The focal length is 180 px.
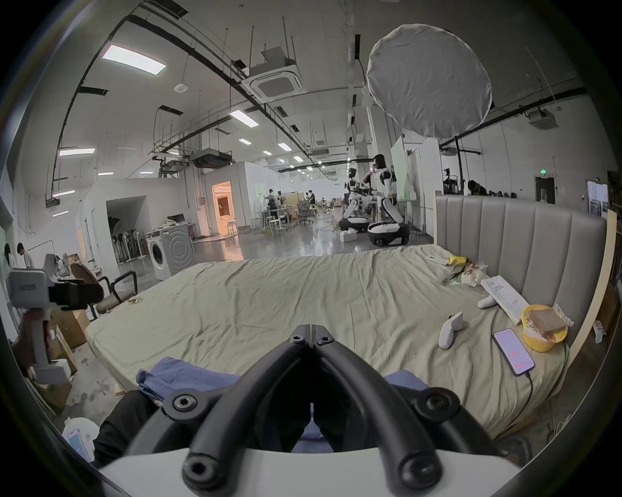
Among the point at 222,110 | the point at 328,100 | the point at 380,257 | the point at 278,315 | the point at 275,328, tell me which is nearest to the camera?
the point at 275,328

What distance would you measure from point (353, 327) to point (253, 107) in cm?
549.7

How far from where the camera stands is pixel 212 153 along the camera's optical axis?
18.630ft

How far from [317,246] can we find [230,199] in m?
5.382

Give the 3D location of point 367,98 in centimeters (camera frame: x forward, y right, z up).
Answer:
(422.3, 171.1, 458.7)

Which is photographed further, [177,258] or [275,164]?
[275,164]

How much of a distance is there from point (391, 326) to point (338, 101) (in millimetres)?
7794

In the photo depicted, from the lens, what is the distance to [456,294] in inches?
20.48

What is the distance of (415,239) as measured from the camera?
9.549 feet

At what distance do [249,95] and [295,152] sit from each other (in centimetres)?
412.8

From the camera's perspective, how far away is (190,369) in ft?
1.108

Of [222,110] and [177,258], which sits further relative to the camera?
[222,110]

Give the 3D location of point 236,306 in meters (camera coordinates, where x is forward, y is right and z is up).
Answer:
(0.677, -0.301, -0.231)

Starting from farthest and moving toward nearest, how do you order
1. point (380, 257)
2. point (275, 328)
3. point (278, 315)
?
point (380, 257) → point (278, 315) → point (275, 328)

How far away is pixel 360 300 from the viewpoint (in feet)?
2.078

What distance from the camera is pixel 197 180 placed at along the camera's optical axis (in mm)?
6551

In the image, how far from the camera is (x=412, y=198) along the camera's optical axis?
10.972 feet

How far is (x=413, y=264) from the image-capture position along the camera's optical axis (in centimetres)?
85.4

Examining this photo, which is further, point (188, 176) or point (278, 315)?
point (188, 176)

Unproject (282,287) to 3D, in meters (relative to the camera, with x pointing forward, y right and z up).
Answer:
(0.819, -0.132, -0.175)

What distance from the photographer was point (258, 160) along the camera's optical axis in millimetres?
7374

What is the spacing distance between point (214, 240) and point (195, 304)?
6046 mm

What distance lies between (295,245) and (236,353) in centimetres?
364.0
